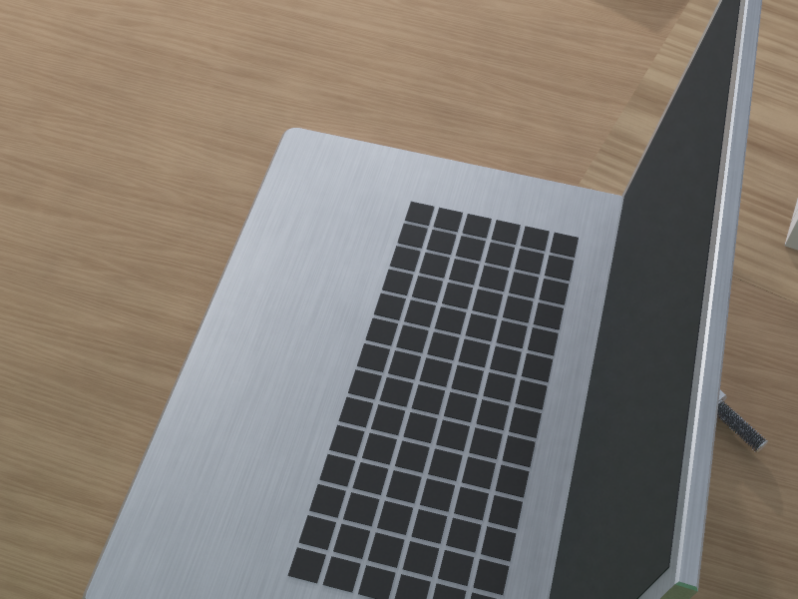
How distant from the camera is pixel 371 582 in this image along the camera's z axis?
0.587 meters

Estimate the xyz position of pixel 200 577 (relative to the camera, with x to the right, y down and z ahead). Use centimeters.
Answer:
(-10.3, 14.5, 58.8)

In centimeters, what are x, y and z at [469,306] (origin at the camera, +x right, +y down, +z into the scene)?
(4.3, 0.5, 69.0)

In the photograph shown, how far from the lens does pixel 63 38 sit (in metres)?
0.833

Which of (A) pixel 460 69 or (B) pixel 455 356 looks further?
(A) pixel 460 69

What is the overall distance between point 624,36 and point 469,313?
0.961 feet

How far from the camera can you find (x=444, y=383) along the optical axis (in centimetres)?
65.7

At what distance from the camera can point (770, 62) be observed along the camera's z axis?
83.8 cm

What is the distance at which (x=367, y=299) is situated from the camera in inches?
27.22

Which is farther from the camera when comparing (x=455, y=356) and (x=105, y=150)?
(x=105, y=150)

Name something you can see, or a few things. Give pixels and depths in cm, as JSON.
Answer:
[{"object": "bolt", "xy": [739, 425], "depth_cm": 64.9}]

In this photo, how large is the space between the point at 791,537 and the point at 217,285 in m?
0.365

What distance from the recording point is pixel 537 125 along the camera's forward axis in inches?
31.31

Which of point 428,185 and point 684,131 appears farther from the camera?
point 428,185

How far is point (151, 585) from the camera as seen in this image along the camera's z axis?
58.4cm

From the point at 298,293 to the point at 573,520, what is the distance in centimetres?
22.4

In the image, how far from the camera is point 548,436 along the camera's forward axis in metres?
0.640
